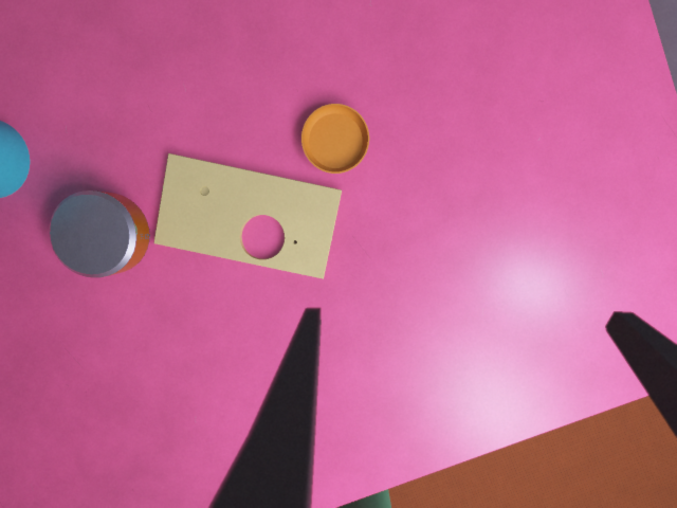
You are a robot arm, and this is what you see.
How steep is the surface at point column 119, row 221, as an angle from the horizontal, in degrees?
1 degree
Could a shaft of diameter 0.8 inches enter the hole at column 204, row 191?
No
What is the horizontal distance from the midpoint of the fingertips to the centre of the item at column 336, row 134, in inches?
4.4 inches
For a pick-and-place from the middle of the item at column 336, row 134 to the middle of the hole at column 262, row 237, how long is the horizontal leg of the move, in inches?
4.9 inches
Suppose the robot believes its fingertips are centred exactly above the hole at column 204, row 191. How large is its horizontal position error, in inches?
7.1 inches
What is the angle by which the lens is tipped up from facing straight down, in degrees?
5 degrees
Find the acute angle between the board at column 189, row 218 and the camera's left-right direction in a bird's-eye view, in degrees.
12 degrees
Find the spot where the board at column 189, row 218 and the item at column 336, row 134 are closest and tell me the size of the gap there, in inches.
0.6 inches
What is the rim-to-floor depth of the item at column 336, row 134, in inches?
0.4 inches
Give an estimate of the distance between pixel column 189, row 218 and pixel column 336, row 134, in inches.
6.8 inches
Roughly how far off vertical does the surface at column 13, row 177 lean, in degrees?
3 degrees
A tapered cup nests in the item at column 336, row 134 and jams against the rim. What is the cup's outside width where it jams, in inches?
2.5 inches
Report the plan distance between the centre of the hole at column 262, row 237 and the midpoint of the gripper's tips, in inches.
4.5 inches
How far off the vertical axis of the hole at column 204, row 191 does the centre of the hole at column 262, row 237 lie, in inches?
2.9 inches
